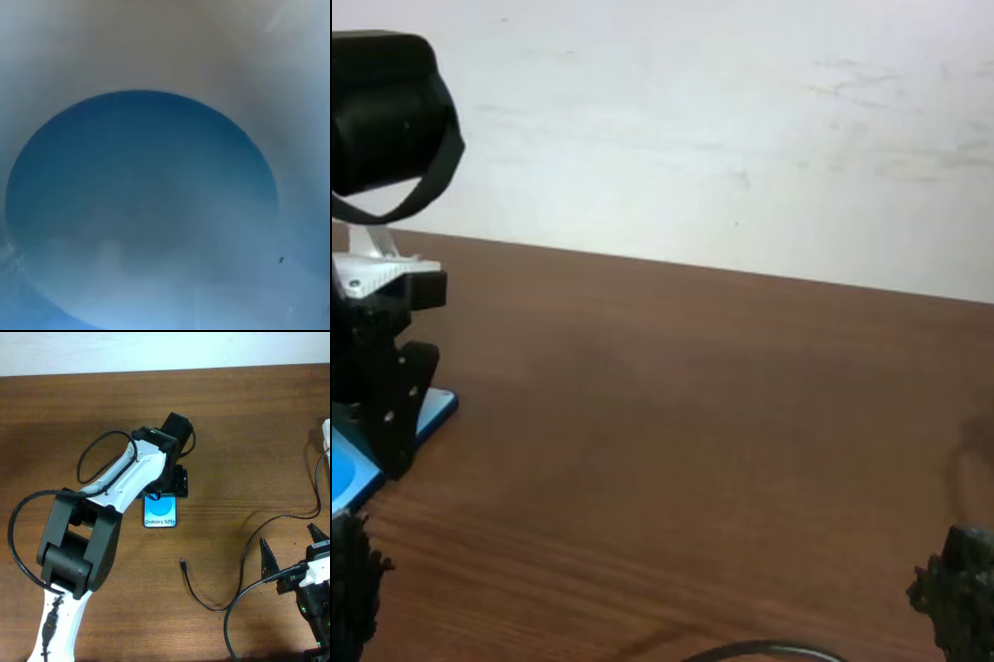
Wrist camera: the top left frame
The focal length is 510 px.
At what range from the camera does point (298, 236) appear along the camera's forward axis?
8.1cm

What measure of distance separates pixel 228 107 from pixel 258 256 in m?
0.025

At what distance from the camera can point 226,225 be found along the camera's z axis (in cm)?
8.0

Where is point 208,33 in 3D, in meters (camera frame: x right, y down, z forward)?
(0.006, -0.018, 0.067)

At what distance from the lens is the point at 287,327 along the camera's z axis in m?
0.088

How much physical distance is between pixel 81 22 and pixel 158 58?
0.038 feet

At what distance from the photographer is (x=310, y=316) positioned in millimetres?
87

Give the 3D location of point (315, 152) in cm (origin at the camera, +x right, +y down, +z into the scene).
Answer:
(2.2, -0.2, 7.5)

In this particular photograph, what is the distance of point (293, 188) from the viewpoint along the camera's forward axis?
77 millimetres

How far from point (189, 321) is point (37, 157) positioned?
0.124 ft

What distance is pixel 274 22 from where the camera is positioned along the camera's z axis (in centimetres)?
6.7

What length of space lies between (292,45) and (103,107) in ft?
0.091

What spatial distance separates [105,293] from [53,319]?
1.0 centimetres

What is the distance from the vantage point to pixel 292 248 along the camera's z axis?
8.2cm

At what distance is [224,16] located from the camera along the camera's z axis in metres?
0.066

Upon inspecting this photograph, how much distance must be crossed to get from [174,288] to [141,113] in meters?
0.030

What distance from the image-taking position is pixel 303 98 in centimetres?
7.2

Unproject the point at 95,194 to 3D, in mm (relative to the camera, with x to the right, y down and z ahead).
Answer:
(-11, 4, 77)
